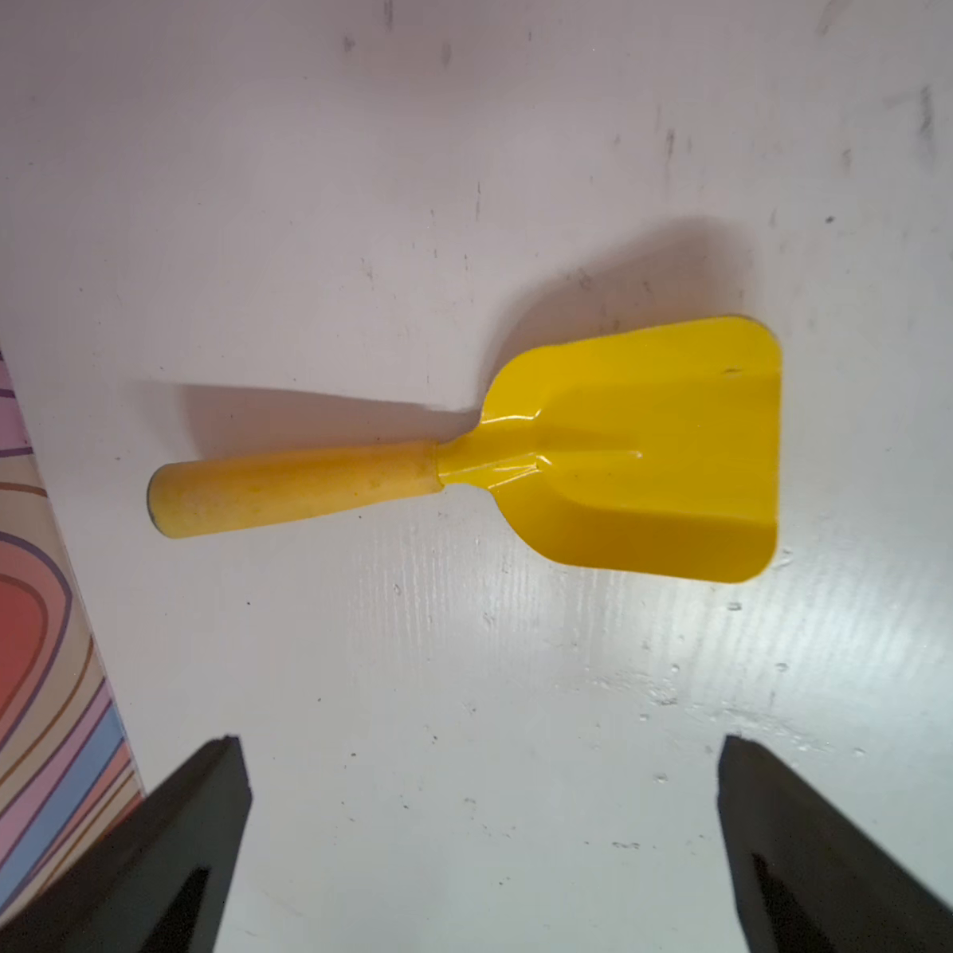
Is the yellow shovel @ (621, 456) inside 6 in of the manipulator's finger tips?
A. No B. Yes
B.
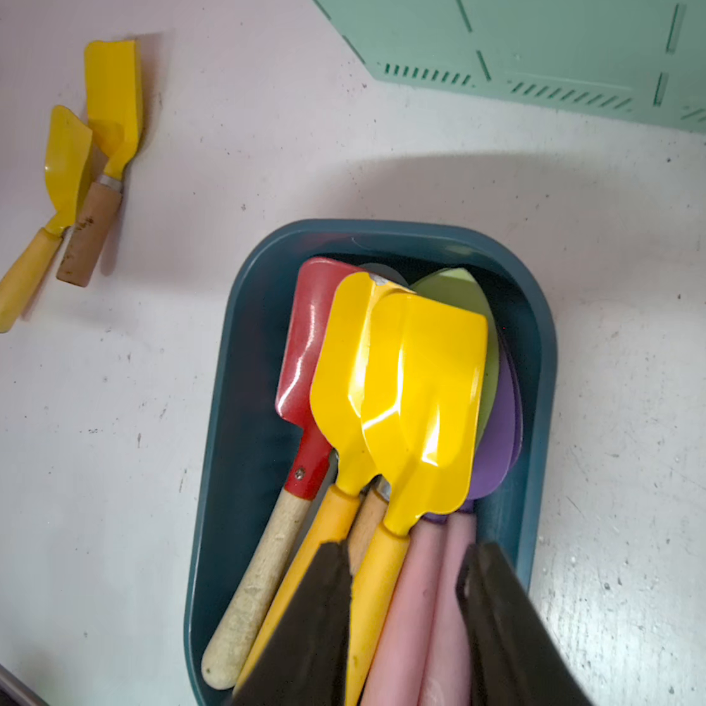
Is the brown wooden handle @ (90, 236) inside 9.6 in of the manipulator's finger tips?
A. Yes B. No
B.
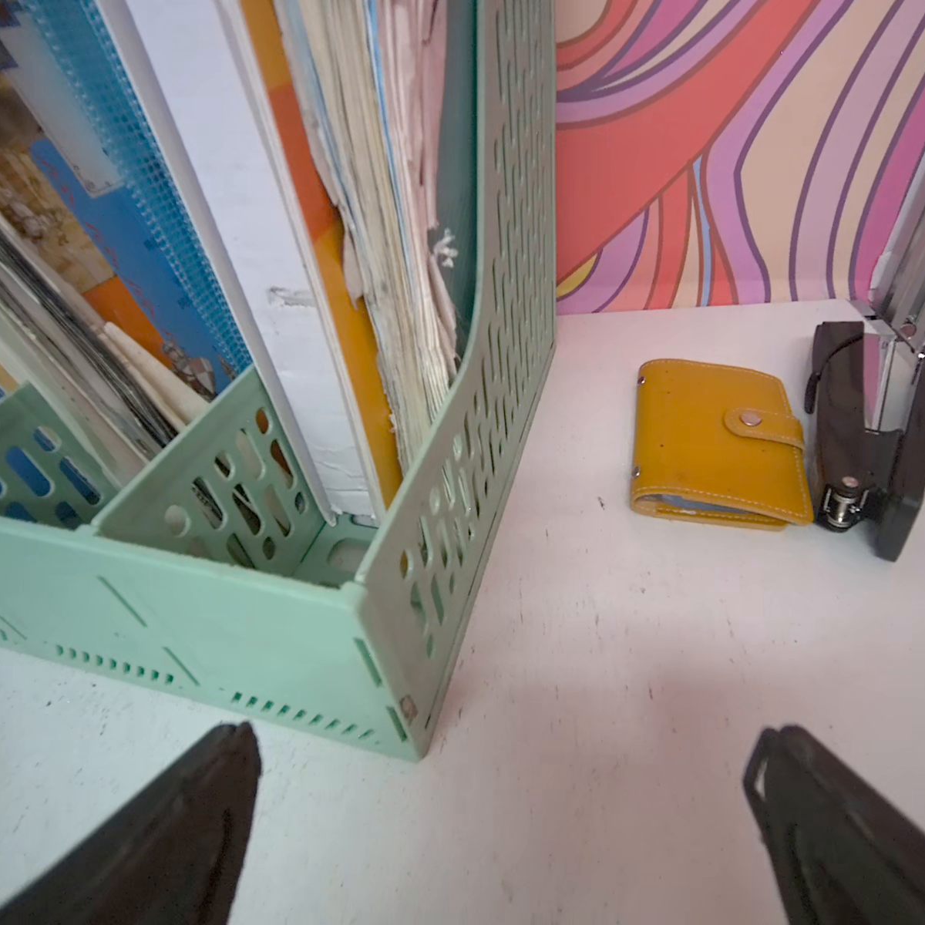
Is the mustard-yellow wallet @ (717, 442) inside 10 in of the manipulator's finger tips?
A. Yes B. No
A.
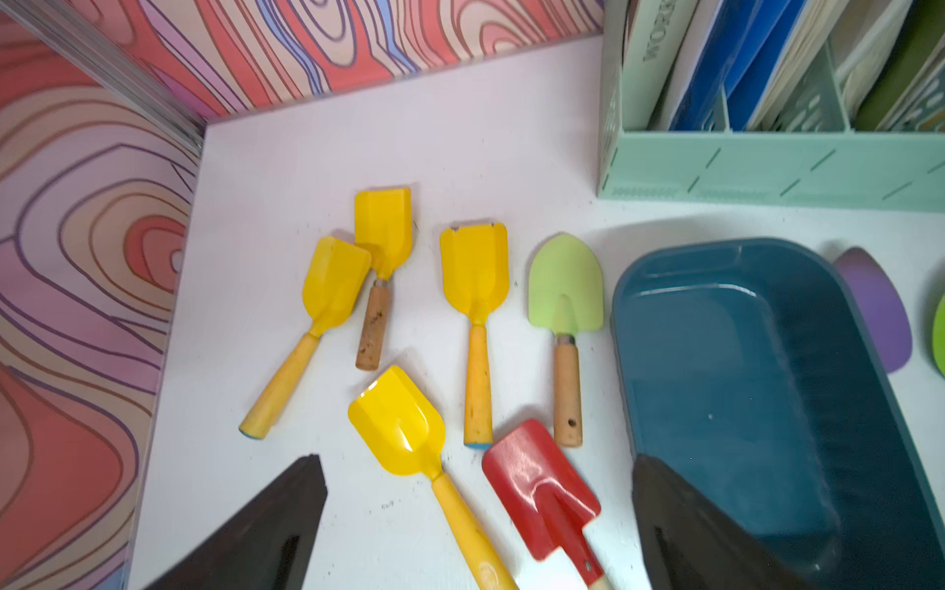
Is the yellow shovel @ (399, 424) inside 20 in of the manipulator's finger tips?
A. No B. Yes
B.
